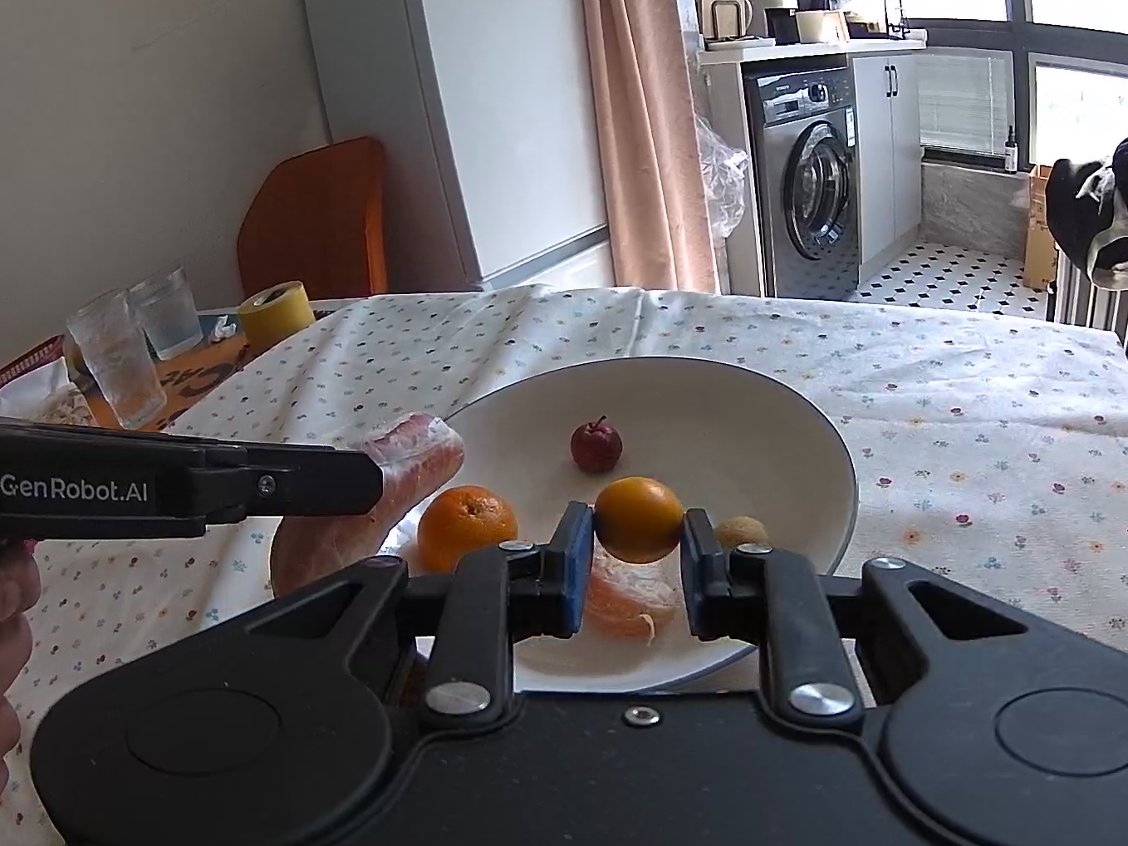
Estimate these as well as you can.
[request] 6.5 cm of clearance, enough for the red fruit located at (597, 446)?
[reply] yes
[request] How far is the red fruit located at (597, 446) from the white plate located at (731, 439)?
[reply] 6.7 cm
[request] distance camera the white plate located at (731, 439)
[reply] 30.3 cm
